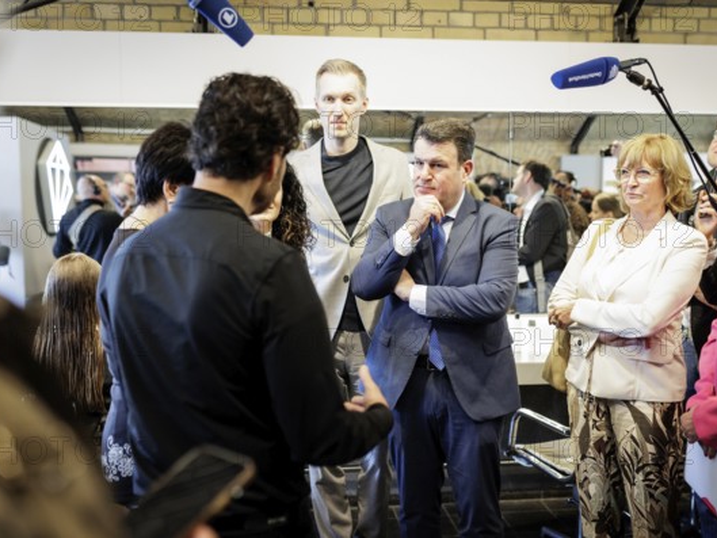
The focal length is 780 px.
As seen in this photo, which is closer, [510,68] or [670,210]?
[670,210]

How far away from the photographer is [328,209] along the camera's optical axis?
2879 mm

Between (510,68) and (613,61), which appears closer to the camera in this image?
(613,61)

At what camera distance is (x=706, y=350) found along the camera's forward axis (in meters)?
2.52

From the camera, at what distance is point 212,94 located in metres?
1.48

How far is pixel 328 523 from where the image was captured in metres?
2.88

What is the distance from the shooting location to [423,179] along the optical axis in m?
2.65

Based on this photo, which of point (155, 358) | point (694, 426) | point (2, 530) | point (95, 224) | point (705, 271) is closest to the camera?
point (2, 530)

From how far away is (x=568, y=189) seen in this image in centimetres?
468

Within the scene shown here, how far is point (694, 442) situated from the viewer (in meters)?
2.41

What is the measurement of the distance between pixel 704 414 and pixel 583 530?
71 cm

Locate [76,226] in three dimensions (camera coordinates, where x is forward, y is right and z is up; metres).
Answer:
(4.43, -1.60, 0.24)

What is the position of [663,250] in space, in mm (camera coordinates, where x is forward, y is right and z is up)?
(2513, 992, 62)

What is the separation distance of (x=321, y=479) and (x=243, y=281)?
5.58ft

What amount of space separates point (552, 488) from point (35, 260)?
3.01 meters

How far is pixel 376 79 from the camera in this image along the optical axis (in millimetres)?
4440

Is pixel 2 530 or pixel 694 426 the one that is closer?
pixel 2 530

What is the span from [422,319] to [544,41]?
2807 mm

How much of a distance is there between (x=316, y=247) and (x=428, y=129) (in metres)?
0.61

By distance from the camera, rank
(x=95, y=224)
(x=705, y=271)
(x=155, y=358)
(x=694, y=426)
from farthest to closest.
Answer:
(x=95, y=224), (x=705, y=271), (x=694, y=426), (x=155, y=358)

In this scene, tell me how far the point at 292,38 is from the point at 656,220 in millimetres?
2538

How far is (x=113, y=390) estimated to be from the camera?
6.77 feet

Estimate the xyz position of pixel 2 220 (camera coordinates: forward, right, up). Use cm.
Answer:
(49, -22, 3)
